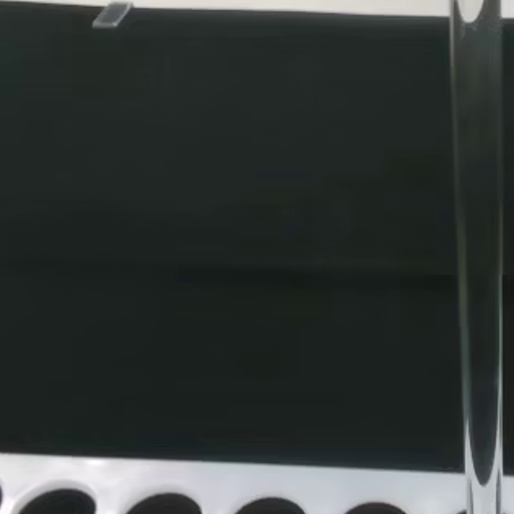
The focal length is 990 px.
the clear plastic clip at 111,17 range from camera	77.7cm
